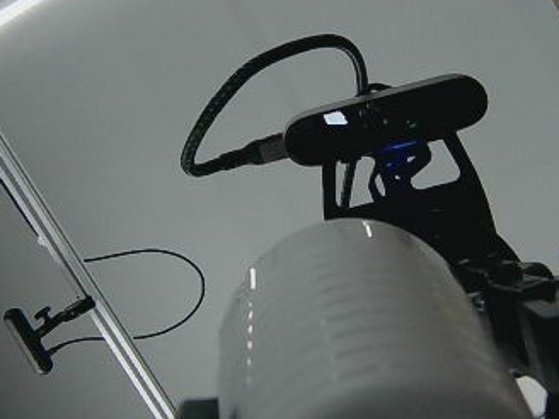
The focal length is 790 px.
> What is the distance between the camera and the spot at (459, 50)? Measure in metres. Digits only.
2.465
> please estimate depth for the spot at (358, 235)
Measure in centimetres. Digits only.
18.9
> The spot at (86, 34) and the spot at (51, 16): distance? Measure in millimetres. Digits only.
120
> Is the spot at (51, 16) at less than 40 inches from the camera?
no
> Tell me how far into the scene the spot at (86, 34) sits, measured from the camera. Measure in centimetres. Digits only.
249.9
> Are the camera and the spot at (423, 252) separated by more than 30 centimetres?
no
